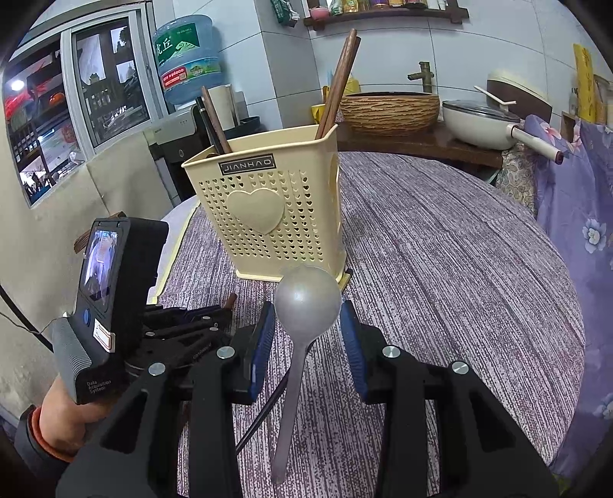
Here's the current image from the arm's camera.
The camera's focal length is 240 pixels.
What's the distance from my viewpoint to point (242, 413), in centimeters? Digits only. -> 15.5
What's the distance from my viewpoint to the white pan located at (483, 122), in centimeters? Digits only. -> 44.9
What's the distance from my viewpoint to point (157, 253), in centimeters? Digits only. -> 11.6
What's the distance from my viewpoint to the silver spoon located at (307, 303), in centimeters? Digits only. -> 11.7
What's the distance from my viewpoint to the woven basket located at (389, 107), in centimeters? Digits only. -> 59.9
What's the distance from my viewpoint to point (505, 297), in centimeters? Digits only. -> 18.3
